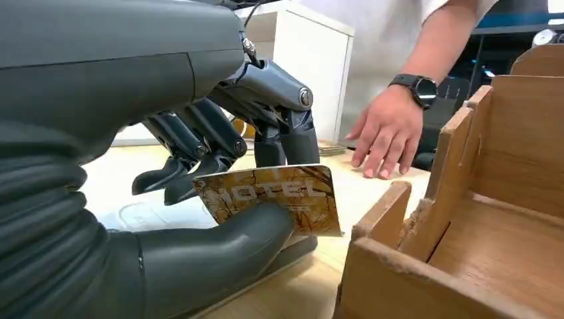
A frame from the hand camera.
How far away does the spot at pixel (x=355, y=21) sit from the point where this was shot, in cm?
59.3
